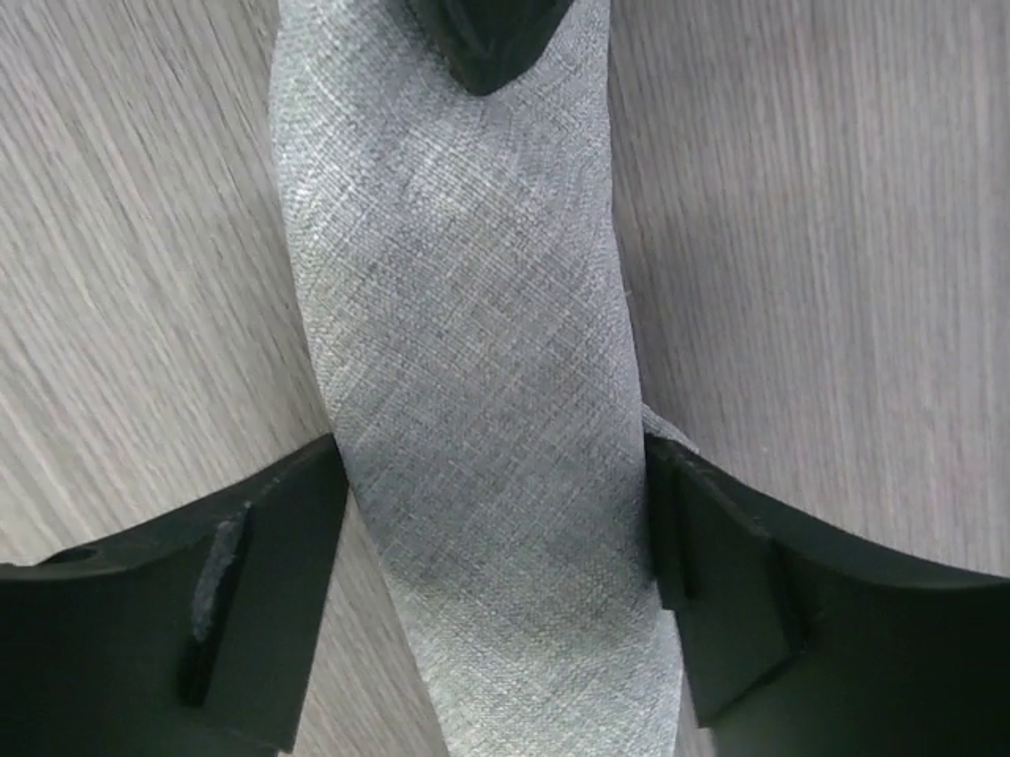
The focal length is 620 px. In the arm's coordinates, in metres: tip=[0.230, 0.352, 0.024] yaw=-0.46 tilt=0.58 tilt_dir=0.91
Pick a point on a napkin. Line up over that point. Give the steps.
Napkin: at (460, 316)
Going straight down, the gripper lands at: (495, 452)
Offset right in the image ~ -0.009 m
Offset up in the image ~ 0.039 m
Image right, in the arm's axes = (cos(yaw), sin(yaw)) = (cos(-0.46), sin(-0.46)) = (0.896, -0.444)
Image up, in the arm's axes = (-sin(yaw), cos(yaw)) = (0.444, 0.896)
Move = offset right * image right + offset up * image up = -0.009 * (0.896, -0.444) + 0.039 * (0.444, 0.896) = (0.009, 0.039) m
New position = tip + move = (0.230, 0.352) + (0.009, 0.039) = (0.239, 0.391) m
Length of the move = sqrt(0.009**2 + 0.039**2) = 0.040 m
Lined up to begin with (within 0.02 m)? 0.040 >= 0.02, so no
